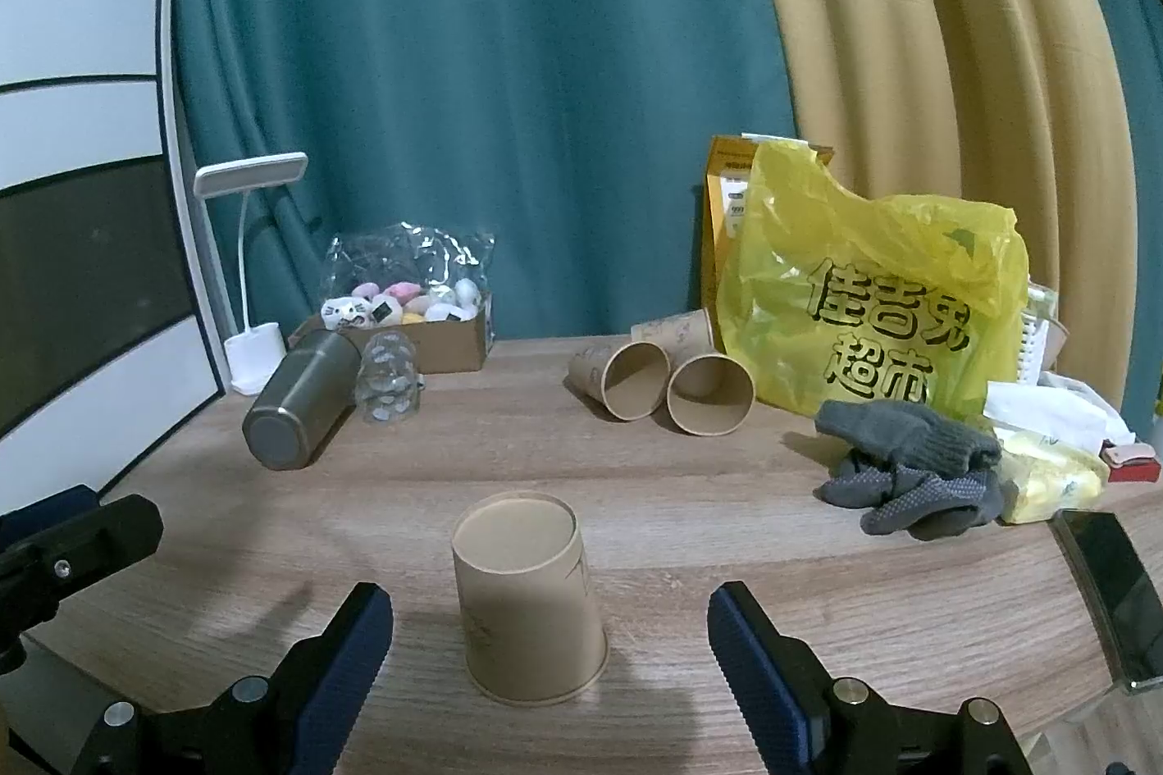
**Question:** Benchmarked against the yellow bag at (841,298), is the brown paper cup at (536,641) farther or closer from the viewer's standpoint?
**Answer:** closer

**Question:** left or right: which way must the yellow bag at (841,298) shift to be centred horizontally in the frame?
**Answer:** left

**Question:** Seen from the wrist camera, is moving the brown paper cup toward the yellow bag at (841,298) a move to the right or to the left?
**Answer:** right

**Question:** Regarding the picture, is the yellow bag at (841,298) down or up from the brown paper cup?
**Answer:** up

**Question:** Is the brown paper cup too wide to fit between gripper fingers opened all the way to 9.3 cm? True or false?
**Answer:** false

